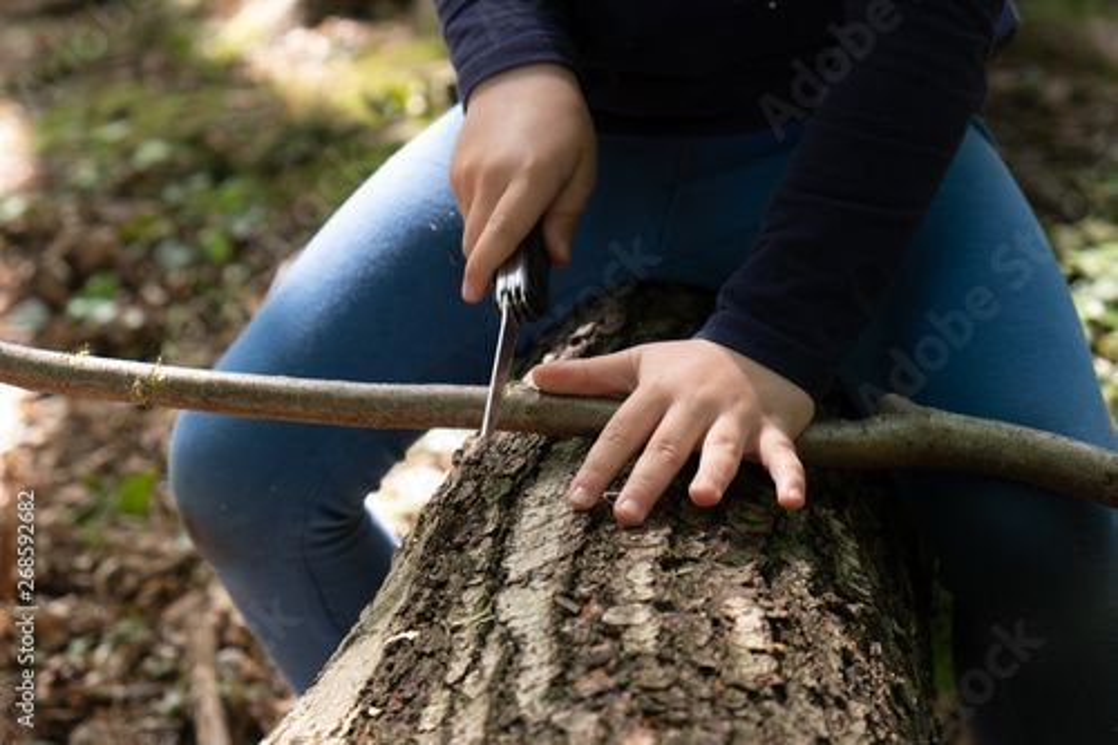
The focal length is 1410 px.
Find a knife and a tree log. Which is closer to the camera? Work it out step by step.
Knife: at (513, 312), depth ≈ 67.5 cm
Tree log: at (636, 605), depth ≈ 59.0 cm
Depths: 59.0 < 67.5
Closer: tree log
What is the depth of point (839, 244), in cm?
68.6
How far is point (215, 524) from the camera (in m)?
0.811
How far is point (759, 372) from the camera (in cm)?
66.4
